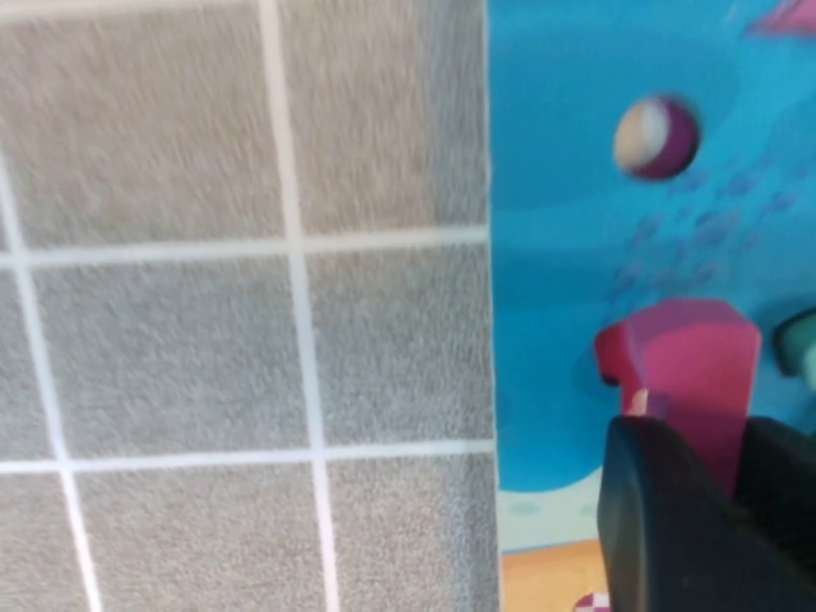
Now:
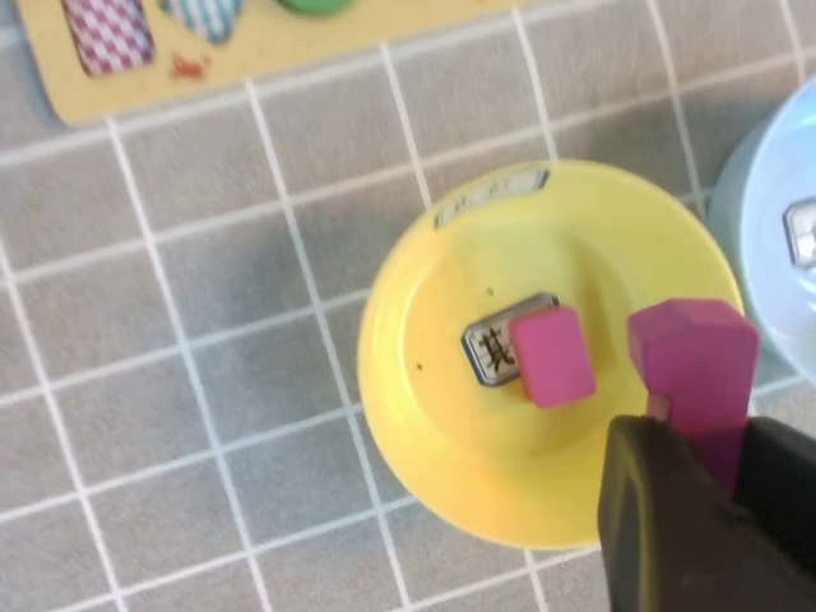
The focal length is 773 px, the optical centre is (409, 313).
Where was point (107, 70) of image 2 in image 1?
out of view
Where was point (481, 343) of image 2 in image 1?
out of view
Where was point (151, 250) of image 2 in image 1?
out of view
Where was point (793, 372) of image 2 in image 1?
out of view
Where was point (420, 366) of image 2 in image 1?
out of view
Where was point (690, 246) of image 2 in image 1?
out of view
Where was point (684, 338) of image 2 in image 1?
moved
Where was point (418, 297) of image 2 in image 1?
out of view
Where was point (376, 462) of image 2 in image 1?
out of view
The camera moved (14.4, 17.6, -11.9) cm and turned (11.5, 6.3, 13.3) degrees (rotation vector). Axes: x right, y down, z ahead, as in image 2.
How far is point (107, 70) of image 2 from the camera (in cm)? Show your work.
In image 1: out of view, so can't triangulate
Depth ≈ 26.0 cm
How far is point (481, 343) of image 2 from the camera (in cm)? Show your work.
In image 1: out of view, so can't triangulate
Depth ≈ 27.7 cm
